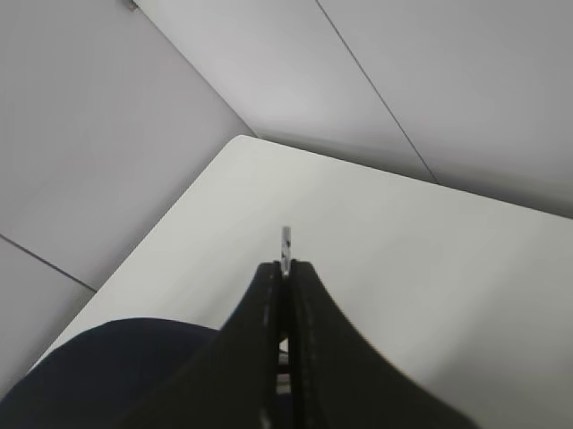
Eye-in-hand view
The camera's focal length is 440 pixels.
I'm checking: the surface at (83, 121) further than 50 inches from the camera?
no
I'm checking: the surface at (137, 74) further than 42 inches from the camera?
no
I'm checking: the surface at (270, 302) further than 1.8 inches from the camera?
yes
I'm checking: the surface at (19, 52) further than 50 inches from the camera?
no
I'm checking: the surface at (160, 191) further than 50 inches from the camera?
no
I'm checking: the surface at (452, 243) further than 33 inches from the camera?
no
